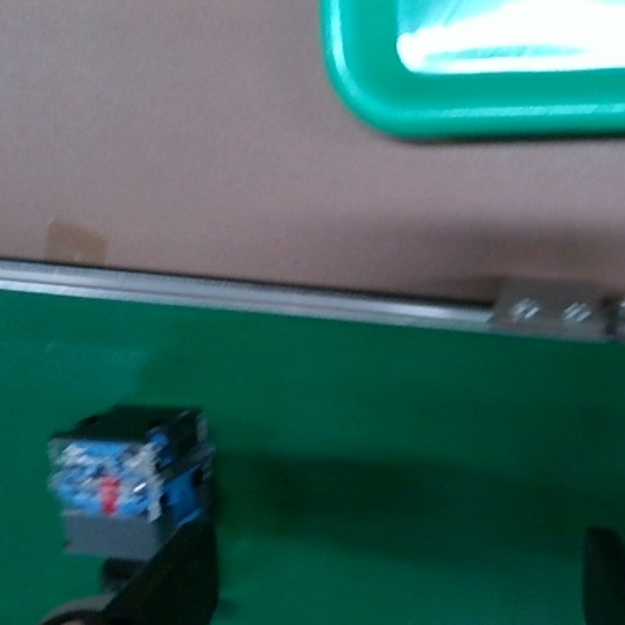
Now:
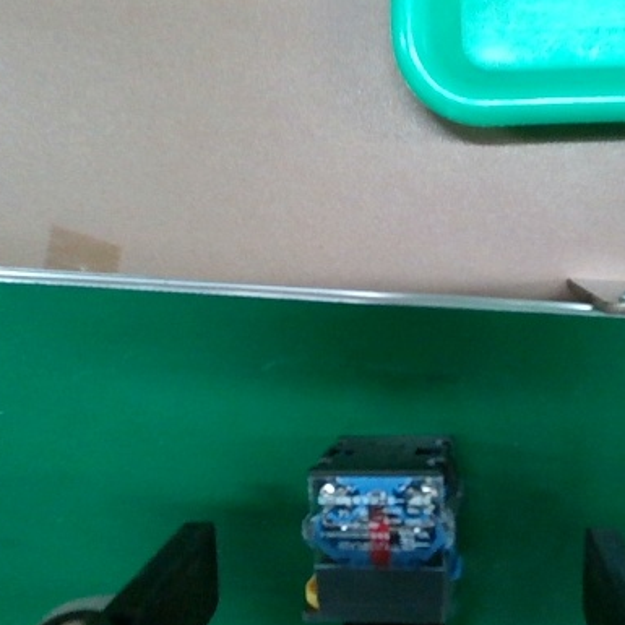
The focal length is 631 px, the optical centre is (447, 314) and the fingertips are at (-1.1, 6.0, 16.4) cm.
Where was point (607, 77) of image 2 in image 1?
[533, 86]
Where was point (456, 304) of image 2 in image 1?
[356, 315]
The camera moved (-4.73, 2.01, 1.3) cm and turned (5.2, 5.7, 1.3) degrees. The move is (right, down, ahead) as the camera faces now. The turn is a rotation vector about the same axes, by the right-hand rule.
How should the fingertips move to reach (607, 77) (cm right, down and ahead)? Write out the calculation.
In image 1: (533, 86)
Lens distortion: small
Without the rotation = (533, 86) rotated by (-5.2, -5.7, -1.3) degrees = (464, 149)
Parallax in x = 464 − 607 = -143 px
Pixels from centre = 464 − 447 = 17 px
Depth = (focal length × move right − pixels from centre × move ahead) ÷ parallax = (631 × (-4.73) − 17 × 1.3) ÷ (-143) = (-2984.63 − 22.1) ÷ (-143) = -3006.73 ÷ (-143) = 21.0 cm
Right of the camera = (x − centre x) × depth ÷ focal length = (607 − 447) × 21.0 ÷ 631 = 5.3 cm
Down from the camera = (y − centre y) × depth ÷ focal length = (77 − 314) × 21.0 ÷ 631 = -7.9 cm
From the fingertips = (right, down, depth) − fingertips = (5.3, -7.9, 21.0) − (-1.1, 6.0, 16.4) = (6.4, -13.9, 4.6) cm
Between the fingers? no
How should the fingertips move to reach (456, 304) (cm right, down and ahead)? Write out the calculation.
In image 1: (356, 315)
Lens distortion: small
Without the rotation = (356, 315) rotated by (-5.2, -5.7, -1.3) degrees = (291, 376)
Parallax in x = 291 − 456 = -165 px
Pixels from centre = 291 − 447 = -156 px
Depth = (focal length × move right − pixels from centre × move ahead) ÷ parallax = (631 × (-4.73) − (-156) × 1.3) ÷ (-165) = (-2984.63 − (-202.8)) ÷ (-165) = -2781.83 ÷ (-165) = 16.9 cm
Right of the camera = (x − centre x) × depth ÷ focal length = (456 − 447) × 16.9 ÷ 631 = 0.2 cm
Down from the camera = (y − centre y) × depth ÷ focal length = (304 − 314) × 16.9 ÷ 631 = -0.3 cm
From the fingertips = (right, down, depth) − fingertips = (0.2, -0.3, 16.9) − (-1.1, 6.0, 16.4) = (1.3, -6.3, 0.5) cm
Between the fingers? no
